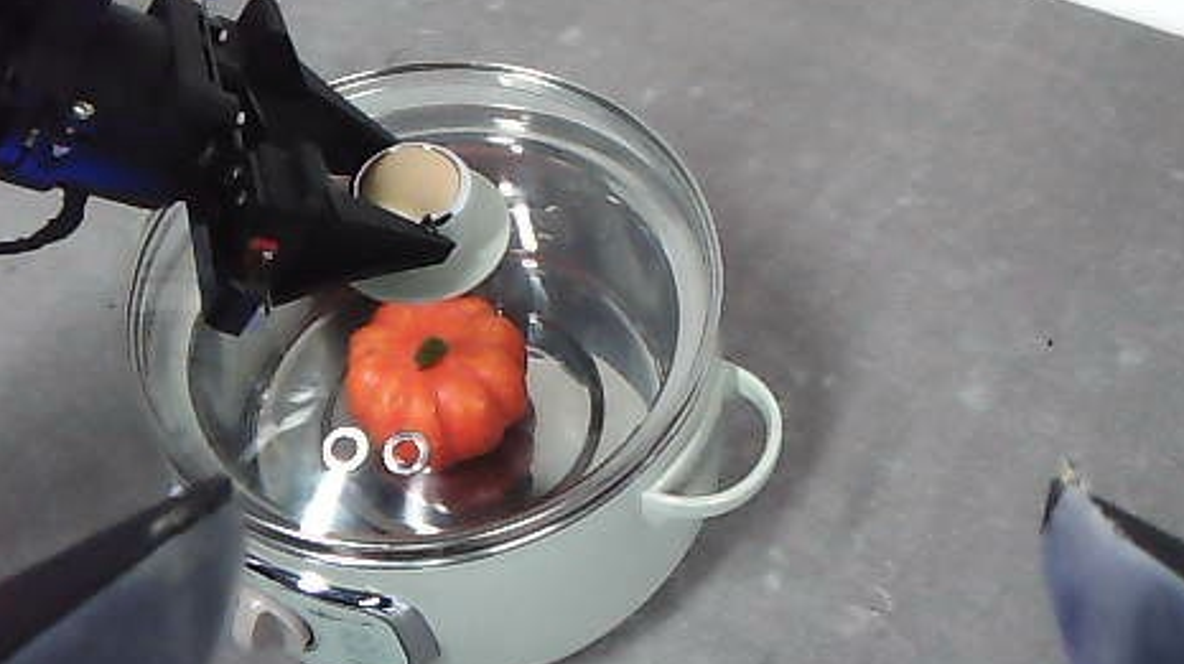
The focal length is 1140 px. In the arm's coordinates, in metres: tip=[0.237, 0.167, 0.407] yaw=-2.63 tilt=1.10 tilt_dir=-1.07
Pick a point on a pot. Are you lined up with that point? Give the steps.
Pot: at (551, 568)
Spot straight below the gripper: below the image
Gap right in the image ≈ -0.027 m
Gap up in the image ≈ 0.136 m
Image right, in the arm's axes = (cos(yaw), sin(yaw)) = (cos(-2.63), sin(-2.63)) = (-0.872, -0.490)
Image up, in the arm's axes = (-sin(yaw), cos(yaw)) = (0.490, -0.872)
Move = gap right · image right + gap up · image up = -0.027 · (-0.872, -0.490) + 0.136 · (0.490, -0.872) = (0.090, -0.105) m
Goal = tip + move = (0.237, 0.167) + (0.090, -0.105) = (0.327, 0.062) m
Distance to move = √(0.090² + (-0.105)²) = 0.138 m
Lined up (within 0.02 m)? 0.138 ≥ 0.02, so no
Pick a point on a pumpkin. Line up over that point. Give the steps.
Pumpkin: at (436, 377)
Spot straight below the gripper: below the image
Gap right in the image ≈ -0.081 m
Gap up in the image ≈ 0.222 m
Image right, in the arm's axes = (cos(yaw), sin(yaw)) = (cos(-2.63), sin(-2.63)) = (-0.872, -0.490)
Image up, in the arm's axes = (-sin(yaw), cos(yaw)) = (0.490, -0.872)
Move = gap right · image right + gap up · image up = -0.081 · (-0.872, -0.490) + 0.222 · (0.490, -0.872) = (0.179, -0.154) m
Goal = tip + move = (0.237, 0.167) + (0.179, -0.154) = (0.416, 0.013) m
Distance to move = √(0.179² + (-0.154)²) = 0.236 m
Lined up already (within 0.02 m)? 0.236 ≥ 0.02, so no
